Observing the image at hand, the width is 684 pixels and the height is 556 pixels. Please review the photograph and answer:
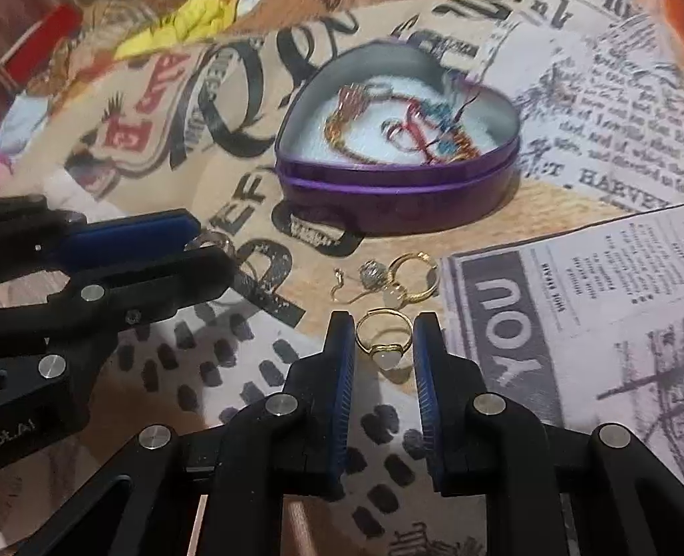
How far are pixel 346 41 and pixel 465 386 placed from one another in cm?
26.2

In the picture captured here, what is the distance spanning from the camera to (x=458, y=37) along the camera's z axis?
0.204m

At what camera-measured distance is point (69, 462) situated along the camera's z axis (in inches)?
4.41

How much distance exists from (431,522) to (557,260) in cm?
10.7

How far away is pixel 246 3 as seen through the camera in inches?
20.99

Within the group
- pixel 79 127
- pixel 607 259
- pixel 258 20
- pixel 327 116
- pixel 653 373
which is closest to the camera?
pixel 653 373

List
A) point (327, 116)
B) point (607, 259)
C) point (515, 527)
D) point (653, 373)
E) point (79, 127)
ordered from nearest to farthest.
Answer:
point (515, 527)
point (653, 373)
point (607, 259)
point (327, 116)
point (79, 127)

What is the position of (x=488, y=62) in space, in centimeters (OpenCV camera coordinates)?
(8.2, -12.1, 19.9)

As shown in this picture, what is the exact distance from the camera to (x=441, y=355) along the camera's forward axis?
0.099 m

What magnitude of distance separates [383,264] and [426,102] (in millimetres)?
78

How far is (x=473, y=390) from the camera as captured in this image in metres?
0.088

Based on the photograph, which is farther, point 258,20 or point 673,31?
point 258,20

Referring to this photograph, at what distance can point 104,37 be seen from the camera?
0.672m

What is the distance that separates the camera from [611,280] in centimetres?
13.3

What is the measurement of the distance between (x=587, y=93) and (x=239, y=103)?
0.711 feet

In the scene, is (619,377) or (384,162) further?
(384,162)

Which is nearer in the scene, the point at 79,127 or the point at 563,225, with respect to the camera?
the point at 563,225

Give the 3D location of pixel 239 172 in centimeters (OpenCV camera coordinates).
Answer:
(-5.3, -5.2, 20.0)

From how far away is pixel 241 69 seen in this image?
25.0 cm

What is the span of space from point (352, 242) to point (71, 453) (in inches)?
5.51

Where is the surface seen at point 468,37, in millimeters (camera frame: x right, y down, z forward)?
(73, -139, 203)

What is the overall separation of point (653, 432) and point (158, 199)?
0.847 ft

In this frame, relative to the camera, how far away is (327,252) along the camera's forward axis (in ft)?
0.542
